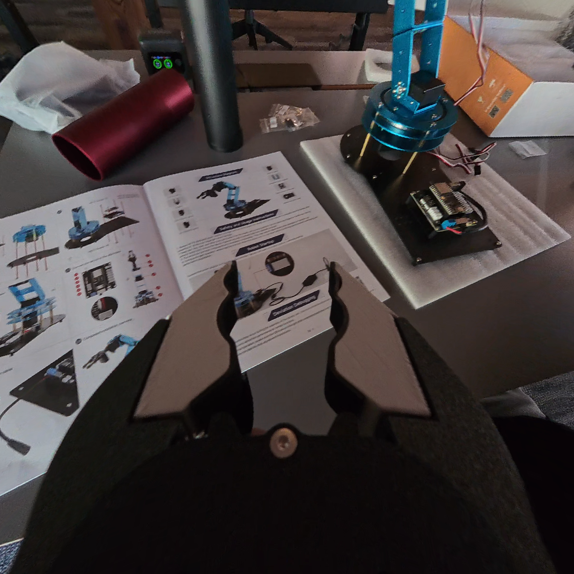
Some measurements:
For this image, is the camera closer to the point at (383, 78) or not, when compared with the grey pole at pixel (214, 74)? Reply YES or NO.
NO
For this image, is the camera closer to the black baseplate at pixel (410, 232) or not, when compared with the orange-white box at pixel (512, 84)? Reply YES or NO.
YES
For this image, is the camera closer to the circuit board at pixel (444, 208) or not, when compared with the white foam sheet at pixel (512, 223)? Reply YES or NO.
YES
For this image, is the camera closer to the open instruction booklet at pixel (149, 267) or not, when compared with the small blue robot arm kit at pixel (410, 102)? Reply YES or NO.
YES
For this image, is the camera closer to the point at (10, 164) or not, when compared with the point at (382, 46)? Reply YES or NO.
YES
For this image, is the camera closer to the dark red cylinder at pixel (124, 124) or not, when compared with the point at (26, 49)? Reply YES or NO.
YES
